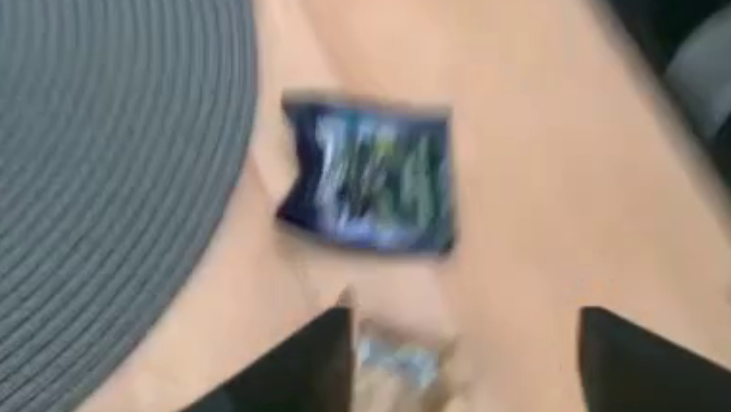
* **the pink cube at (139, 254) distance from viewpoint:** no pink cube visible
* **farthest of the dark sachet at (366, 170) and the spot at pixel (724, 187):** the spot at pixel (724, 187)
